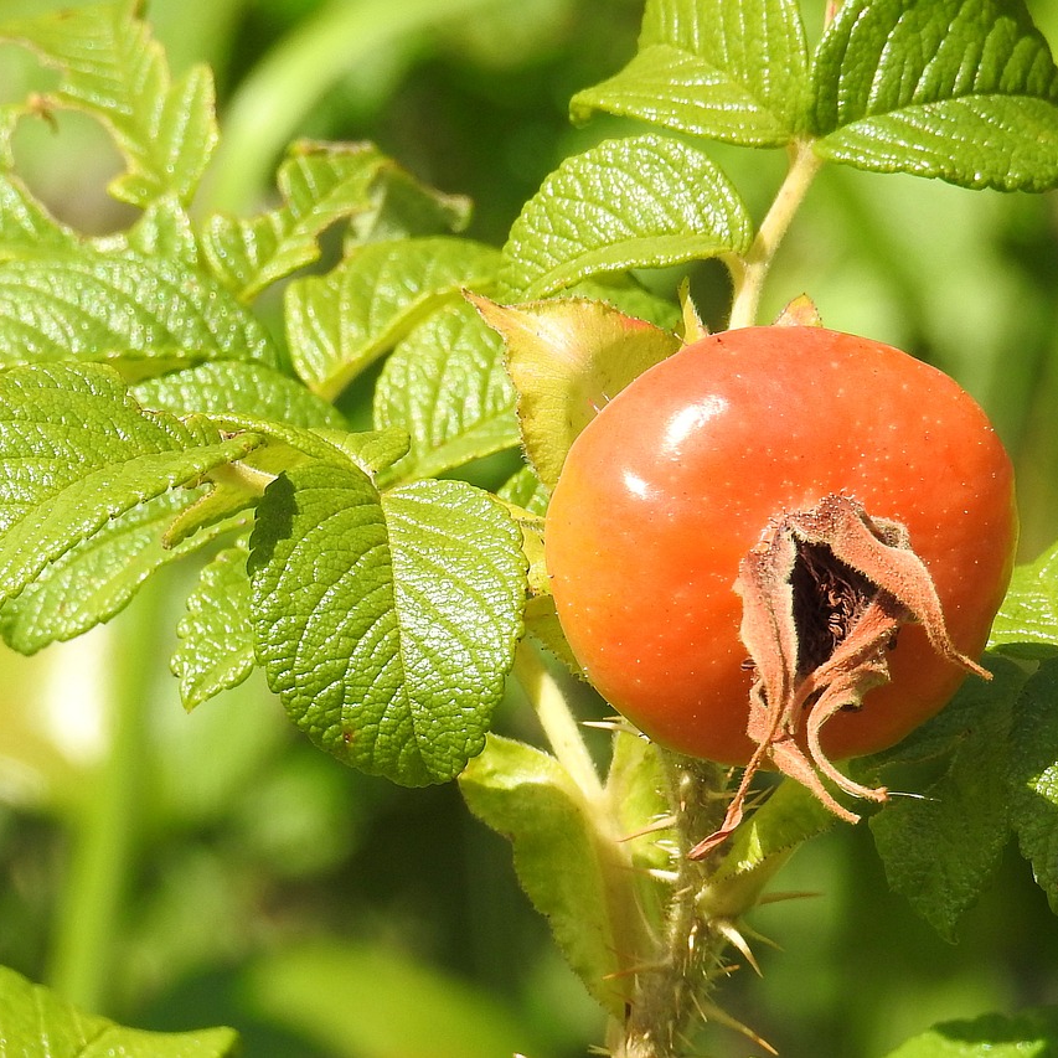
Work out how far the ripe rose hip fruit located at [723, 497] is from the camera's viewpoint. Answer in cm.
About 13.1 centimetres.
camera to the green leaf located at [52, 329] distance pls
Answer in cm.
16.1 centimetres, roughly.
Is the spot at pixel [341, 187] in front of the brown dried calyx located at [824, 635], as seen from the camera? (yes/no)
No.
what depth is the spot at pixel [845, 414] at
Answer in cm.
About 13.2 centimetres from the camera.
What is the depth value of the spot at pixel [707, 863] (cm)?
Approximately 15.0 centimetres.
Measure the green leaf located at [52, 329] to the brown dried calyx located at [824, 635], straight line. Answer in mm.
Around 55 millimetres.
